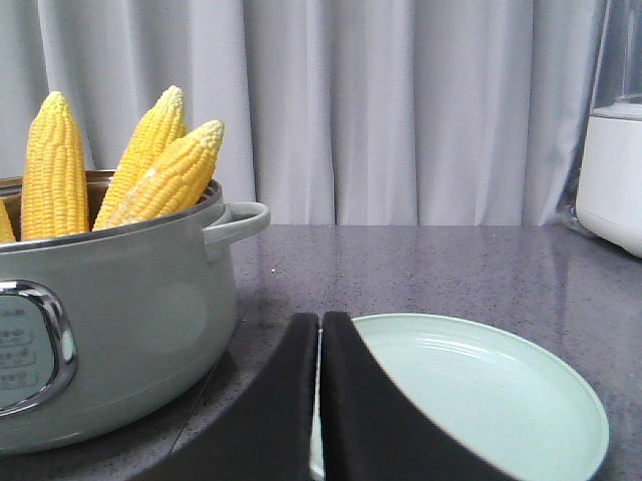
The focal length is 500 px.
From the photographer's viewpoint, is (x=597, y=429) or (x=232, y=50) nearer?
(x=597, y=429)

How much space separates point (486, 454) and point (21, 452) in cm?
26.2

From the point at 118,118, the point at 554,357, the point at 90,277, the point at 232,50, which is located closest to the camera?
the point at 90,277

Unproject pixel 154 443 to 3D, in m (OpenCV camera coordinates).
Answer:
(-0.102, 0.135, 0.310)

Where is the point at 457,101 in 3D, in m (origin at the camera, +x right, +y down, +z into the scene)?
(0.201, -0.182, 0.736)

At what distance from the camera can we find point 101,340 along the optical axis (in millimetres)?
274

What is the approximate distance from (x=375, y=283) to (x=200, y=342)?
26.3 cm

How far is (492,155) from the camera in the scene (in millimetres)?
737

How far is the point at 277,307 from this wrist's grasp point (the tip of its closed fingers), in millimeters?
382

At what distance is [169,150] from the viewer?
1.252 ft

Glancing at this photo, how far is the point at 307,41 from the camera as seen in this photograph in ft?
2.318

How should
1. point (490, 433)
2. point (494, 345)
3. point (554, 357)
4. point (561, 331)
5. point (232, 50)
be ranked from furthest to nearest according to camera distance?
point (232, 50) > point (561, 331) > point (494, 345) > point (554, 357) > point (490, 433)

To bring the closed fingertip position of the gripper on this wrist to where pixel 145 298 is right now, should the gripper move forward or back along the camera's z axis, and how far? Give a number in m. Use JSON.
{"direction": "forward", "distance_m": 0.170}

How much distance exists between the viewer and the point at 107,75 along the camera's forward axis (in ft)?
2.518

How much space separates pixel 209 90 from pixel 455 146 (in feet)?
1.243

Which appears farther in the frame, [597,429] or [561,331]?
[561,331]

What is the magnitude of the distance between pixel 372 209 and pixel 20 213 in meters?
0.495

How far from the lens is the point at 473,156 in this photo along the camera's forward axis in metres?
0.750

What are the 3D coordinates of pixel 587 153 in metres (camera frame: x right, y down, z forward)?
(0.350, -0.094, 0.661)

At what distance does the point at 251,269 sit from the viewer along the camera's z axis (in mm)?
605

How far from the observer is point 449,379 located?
0.352 metres

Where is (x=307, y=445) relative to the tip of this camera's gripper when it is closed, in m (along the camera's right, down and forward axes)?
(-0.002, -0.001, -0.054)

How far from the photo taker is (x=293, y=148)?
77.1 cm

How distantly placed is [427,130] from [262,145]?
0.253m

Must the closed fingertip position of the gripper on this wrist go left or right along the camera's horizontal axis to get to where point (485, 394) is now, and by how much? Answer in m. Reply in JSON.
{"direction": "right", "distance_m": 0.110}

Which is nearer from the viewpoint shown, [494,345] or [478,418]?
[478,418]

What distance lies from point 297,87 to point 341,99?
0.068 metres
